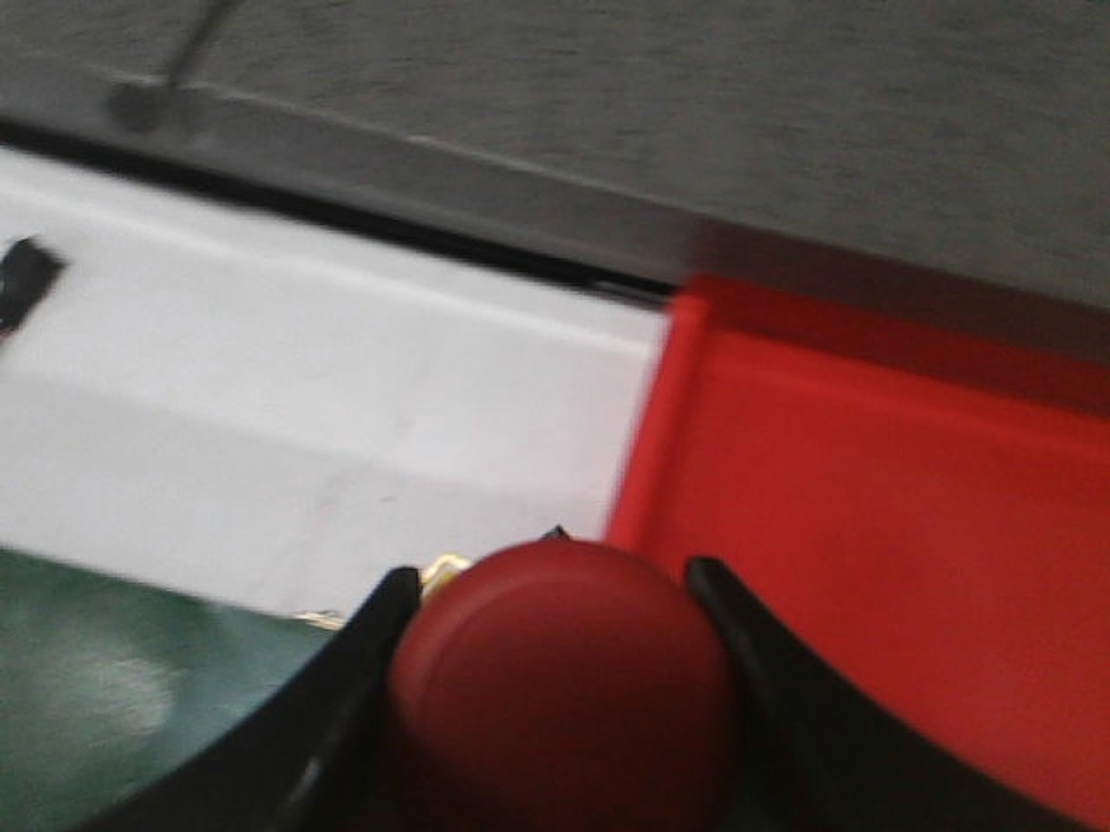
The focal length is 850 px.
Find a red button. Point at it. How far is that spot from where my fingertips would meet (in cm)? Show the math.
Where the fingertips would meet: pixel (571, 630), depth: about 11.7 cm
Red button: pixel (555, 685), depth: about 8.2 cm
Forward = object depth - fingertip depth = 8.2 - 11.7 = -3.5 cm
Right of the fingertips: about -0.2 cm
Down from the fingertips: about -0.4 cm
Distance = sqrt(forward^2 + right^2 + down^2) = sqrt((-3.5)^2 + (-0.2)^2 + (-0.4)^2) = 3.5 cm
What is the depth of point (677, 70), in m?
0.336
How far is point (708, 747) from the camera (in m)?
0.082
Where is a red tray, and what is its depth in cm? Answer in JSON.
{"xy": [868, 522], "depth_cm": 36.2}
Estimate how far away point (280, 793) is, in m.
0.066
